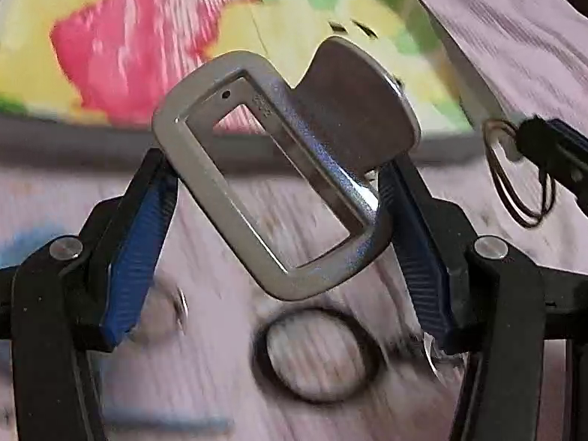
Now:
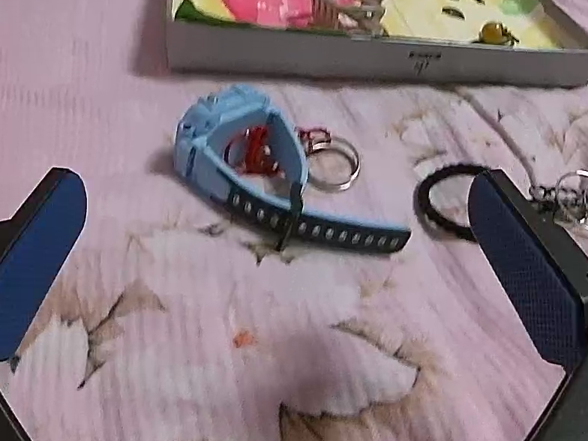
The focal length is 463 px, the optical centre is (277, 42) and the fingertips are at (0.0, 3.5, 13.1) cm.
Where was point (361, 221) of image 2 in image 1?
[172, 412]
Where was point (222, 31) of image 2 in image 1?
[21, 123]
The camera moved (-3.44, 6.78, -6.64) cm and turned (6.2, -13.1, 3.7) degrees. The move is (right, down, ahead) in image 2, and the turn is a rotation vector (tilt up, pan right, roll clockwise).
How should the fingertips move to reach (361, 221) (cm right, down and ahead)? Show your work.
Match in image 1: (172, 412)
Lens distortion: too large to triangulate
Depth ~ 17.0 cm
Right of the camera ~ 3.3 cm
Down from the camera ~ 7.0 cm
From the fingertips = (right, down, depth) - fingertips = (3.3, 7.0, 17.0) - (0.0, 3.5, 13.1) = (3.3, 3.5, 3.9) cm
If I closed now, would that point be between the fingertips? no
